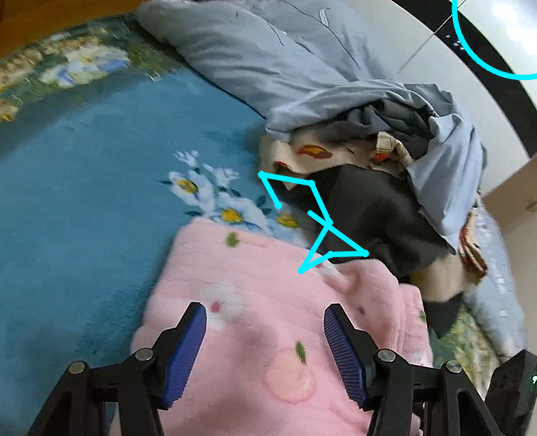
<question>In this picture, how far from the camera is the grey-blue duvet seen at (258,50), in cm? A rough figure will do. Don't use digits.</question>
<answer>thirty-seven centimetres</answer>
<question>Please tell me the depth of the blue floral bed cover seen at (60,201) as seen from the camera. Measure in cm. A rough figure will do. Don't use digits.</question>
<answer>eighteen centimetres</answer>
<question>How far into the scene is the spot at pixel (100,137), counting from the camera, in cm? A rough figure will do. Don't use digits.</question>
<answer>twenty-four centimetres</answer>
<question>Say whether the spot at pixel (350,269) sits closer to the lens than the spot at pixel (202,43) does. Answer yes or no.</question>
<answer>yes</answer>
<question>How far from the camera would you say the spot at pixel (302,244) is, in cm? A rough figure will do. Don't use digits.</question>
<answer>twenty-eight centimetres</answer>
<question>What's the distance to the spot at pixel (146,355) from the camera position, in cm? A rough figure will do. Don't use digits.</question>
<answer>seven centimetres</answer>
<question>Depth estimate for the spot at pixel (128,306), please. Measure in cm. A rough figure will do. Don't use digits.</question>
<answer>seventeen centimetres</answer>
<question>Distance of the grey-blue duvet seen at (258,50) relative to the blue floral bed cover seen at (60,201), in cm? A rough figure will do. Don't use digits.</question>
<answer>thirty-nine centimetres</answer>
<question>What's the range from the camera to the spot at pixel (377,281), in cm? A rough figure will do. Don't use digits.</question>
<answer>eighteen centimetres</answer>
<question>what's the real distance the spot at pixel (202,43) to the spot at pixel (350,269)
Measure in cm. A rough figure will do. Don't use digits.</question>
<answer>forty-eight centimetres</answer>
